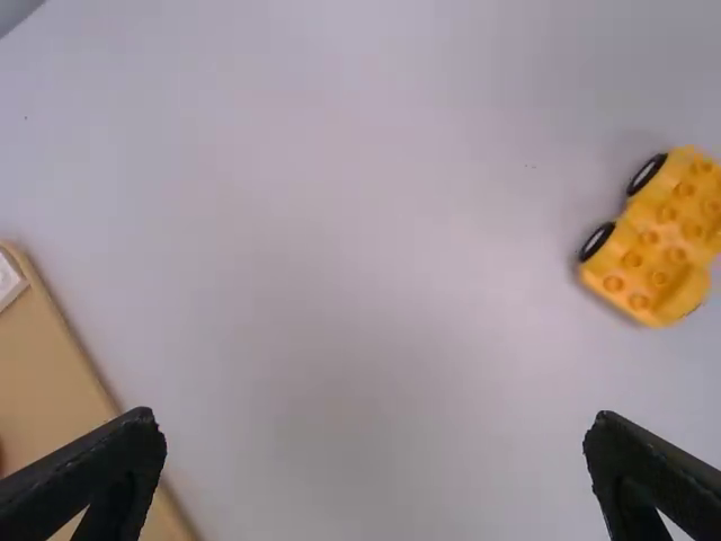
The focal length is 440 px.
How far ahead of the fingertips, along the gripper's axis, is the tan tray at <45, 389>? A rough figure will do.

16 centimeters

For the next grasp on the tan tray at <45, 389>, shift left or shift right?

left

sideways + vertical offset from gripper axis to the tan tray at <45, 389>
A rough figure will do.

22 centimeters left, 13 centimeters down

